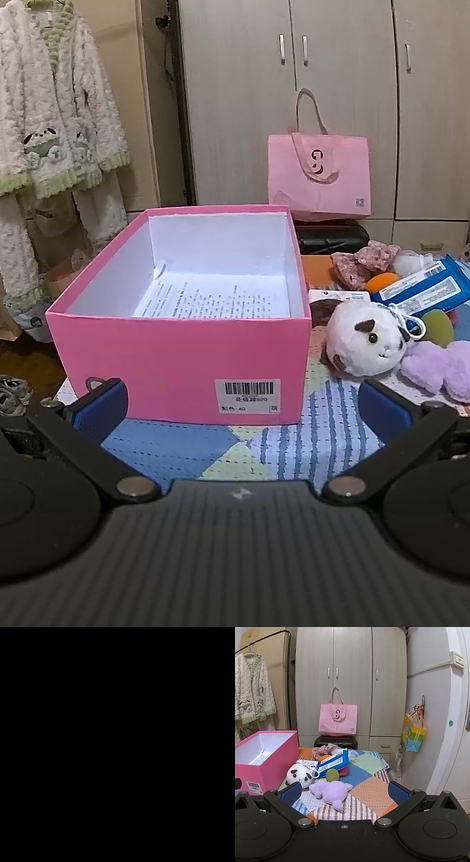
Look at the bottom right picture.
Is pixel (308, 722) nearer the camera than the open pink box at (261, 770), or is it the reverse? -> The open pink box at (261, 770)
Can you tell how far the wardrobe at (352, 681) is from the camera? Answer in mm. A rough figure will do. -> 1106 mm
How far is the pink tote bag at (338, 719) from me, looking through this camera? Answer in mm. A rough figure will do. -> 1104 mm
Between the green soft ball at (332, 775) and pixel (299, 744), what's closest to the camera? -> The green soft ball at (332, 775)
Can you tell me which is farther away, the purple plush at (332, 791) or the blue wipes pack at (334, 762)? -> The blue wipes pack
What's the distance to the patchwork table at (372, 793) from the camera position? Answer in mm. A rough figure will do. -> 356 mm
